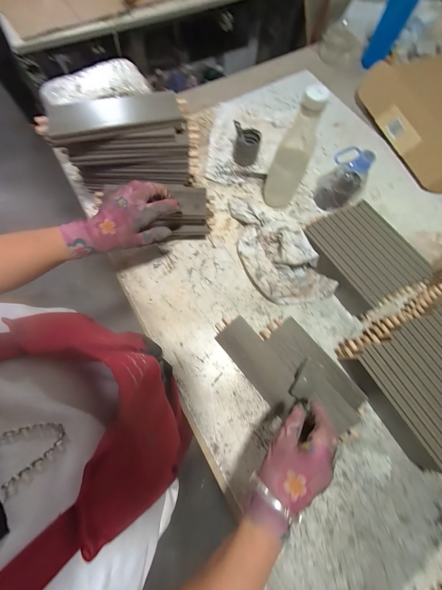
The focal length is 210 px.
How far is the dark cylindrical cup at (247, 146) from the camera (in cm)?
54.4
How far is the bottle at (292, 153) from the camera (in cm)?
42.2
